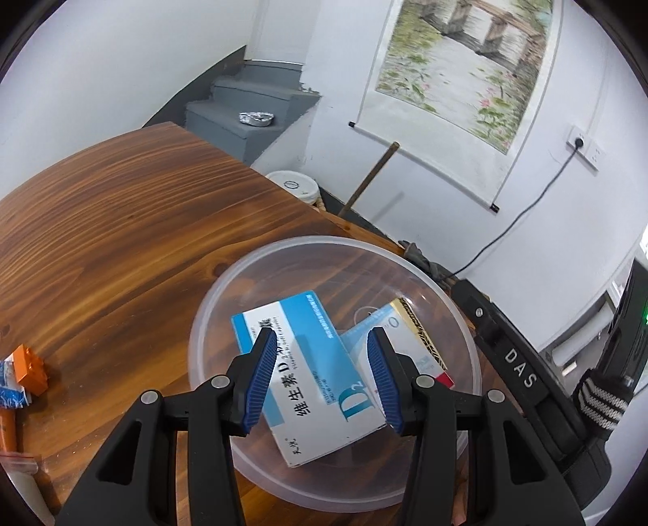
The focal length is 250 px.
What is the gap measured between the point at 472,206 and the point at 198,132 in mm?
1638

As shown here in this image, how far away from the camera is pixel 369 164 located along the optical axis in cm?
112.5

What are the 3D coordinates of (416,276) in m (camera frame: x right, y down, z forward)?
(0.094, 0.006, 0.231)

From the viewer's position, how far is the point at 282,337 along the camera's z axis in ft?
0.513

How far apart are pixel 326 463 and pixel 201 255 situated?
0.214 m

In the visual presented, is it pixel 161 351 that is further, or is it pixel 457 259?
pixel 457 259

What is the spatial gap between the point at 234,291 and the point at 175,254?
10.0 centimetres

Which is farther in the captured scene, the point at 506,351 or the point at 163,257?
the point at 163,257

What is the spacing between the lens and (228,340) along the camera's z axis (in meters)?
0.165

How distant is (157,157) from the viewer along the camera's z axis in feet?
1.175

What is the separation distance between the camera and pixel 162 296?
18.8 centimetres

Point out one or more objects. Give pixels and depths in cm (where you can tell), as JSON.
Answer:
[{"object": "wooden table", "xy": [122, 227], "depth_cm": 22.8}, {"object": "clear plastic bowl", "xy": [227, 300]}]

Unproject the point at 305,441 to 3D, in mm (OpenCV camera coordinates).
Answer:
(-8, 94, 114)

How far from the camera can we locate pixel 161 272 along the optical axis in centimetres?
20.3

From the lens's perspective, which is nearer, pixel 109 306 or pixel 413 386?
pixel 413 386

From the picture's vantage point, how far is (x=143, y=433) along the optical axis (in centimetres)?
4.6

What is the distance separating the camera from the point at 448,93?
27.57 inches

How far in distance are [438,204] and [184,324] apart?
1069 mm
